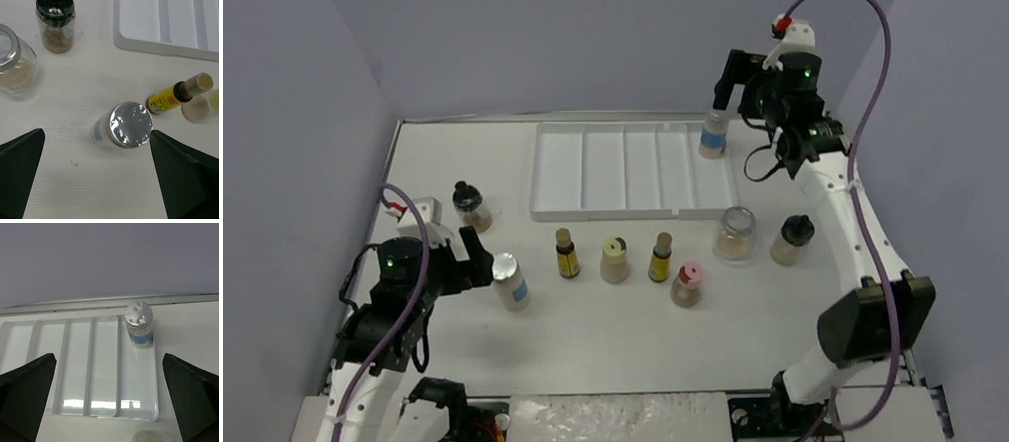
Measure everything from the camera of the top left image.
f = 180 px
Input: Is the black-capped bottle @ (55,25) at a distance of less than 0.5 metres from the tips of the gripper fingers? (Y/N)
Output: Y
